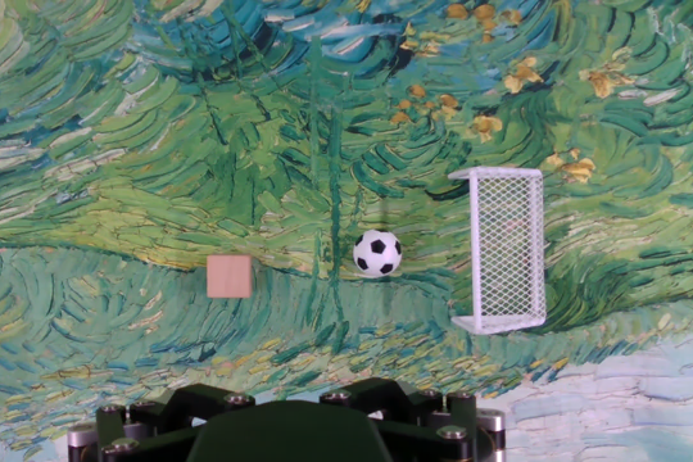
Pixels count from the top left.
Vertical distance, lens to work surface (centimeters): 44
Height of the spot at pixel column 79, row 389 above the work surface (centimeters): 0
